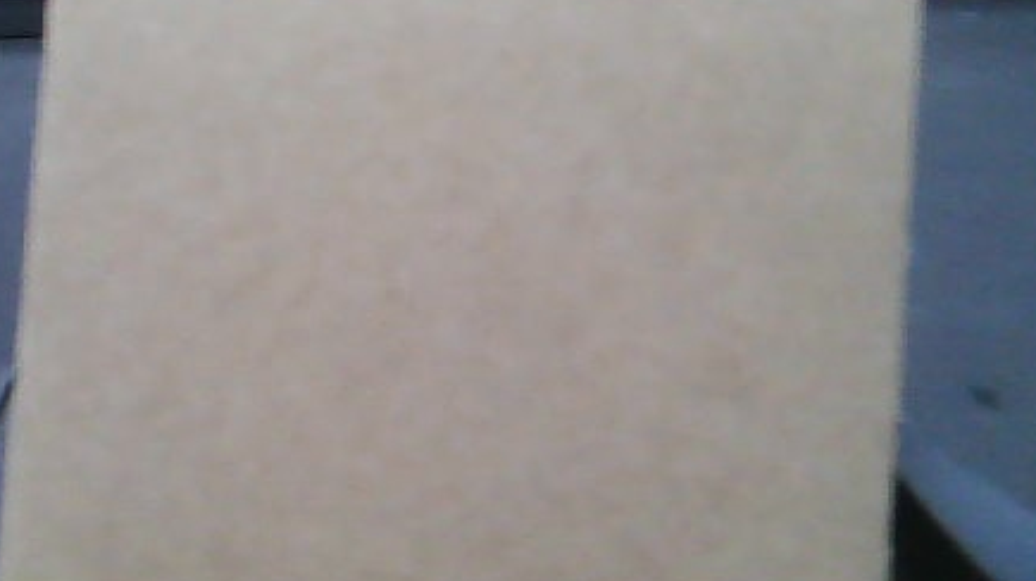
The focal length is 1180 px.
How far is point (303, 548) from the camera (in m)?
0.077
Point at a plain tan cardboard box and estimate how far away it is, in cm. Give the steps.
Pixel: (482, 184)
Edge pixels: (38, 131), (911, 184)
Span in pixels = √((911 − 38)² + (184 − 131)²) = 875 px
True span ≈ 5.8 cm
Distance from the camera = focal length × true span / span in pixels = 1180 × 5.8 / 875 = 7.8 cm
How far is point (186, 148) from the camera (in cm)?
7.9
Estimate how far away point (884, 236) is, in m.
0.077
